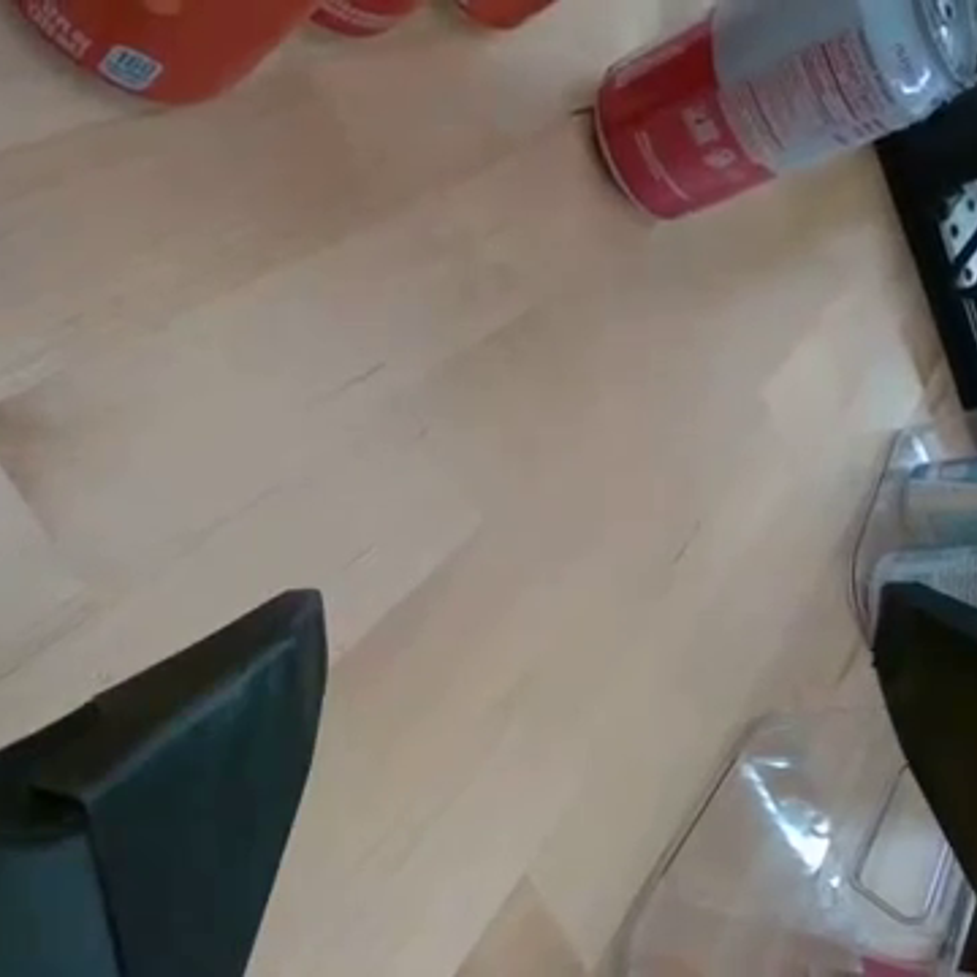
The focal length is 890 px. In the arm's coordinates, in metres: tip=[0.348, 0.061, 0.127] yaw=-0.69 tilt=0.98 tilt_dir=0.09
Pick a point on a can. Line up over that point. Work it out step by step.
Can: at (785, 80)
Where the gripper would land: (133, 676)
Error right in the picture: about 0.152 m
Error up in the picture: about 0.197 m
Picture right, in the arm's axes = (cos(yaw), sin(yaw)) = (cos(-0.69), sin(-0.69)) = (0.771, -0.637)
Picture up, in the arm's axes = (-sin(yaw), cos(yaw)) = (0.637, 0.771)
Move = error right * picture right + error up * picture up = 0.152 * (0.771, -0.637) + 0.197 * (0.637, 0.771) = (0.243, 0.055) m
Target = tip + move = (0.348, 0.061) + (0.243, 0.055) = (0.591, 0.116) m
Distance to move = sqrt(0.243^2 + 0.055^2) = 0.249 m
Lined up to begin with (within 0.02 m)? 0.249 >= 0.02, so no
